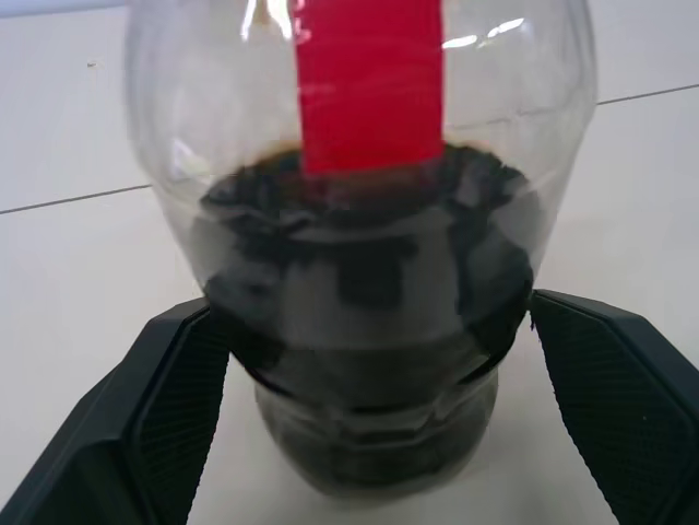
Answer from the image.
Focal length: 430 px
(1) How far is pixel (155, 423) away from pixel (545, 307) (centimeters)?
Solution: 7.9 centimeters
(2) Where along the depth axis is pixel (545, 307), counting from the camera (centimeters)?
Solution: 9.3 centimeters
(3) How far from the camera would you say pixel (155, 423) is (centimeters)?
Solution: 6.1 centimeters
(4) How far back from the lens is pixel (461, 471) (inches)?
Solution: 4.2 inches
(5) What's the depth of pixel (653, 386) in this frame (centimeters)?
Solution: 6.2 centimeters
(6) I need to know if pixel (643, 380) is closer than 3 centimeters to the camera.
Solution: no
